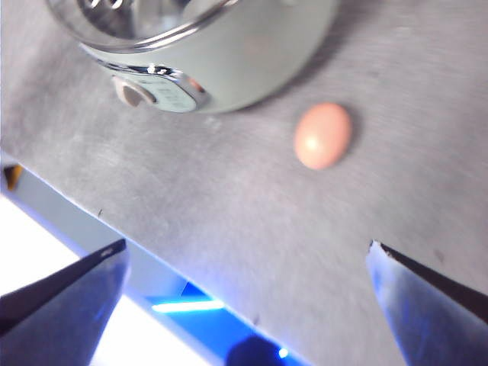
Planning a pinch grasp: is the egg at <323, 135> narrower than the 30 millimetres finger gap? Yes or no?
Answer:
no
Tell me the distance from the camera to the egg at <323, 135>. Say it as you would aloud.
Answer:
two hundred eighty-nine millimetres
